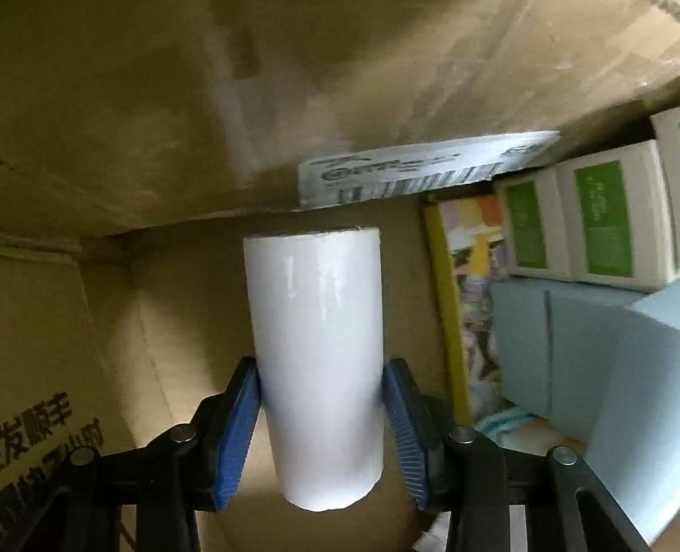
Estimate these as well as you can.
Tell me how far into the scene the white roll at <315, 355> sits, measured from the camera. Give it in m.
approximately 0.096 metres
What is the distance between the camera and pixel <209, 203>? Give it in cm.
approximately 9.4 centimetres
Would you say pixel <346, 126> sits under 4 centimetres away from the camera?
no
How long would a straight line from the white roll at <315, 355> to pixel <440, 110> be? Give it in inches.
approximately 2.8 inches
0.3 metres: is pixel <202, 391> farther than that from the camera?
no
